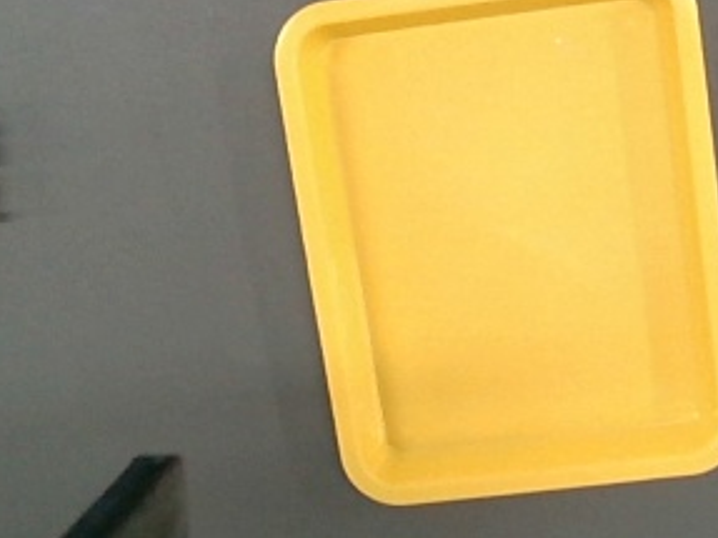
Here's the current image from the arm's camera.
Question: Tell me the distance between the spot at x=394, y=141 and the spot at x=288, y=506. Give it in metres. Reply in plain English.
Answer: approx 0.272 meters

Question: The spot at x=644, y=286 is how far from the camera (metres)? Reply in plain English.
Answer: I'd say 0.626 meters.

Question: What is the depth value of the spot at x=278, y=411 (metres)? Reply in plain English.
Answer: Somewhere near 0.706 meters.

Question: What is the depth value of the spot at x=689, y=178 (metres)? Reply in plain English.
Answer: About 0.585 meters.

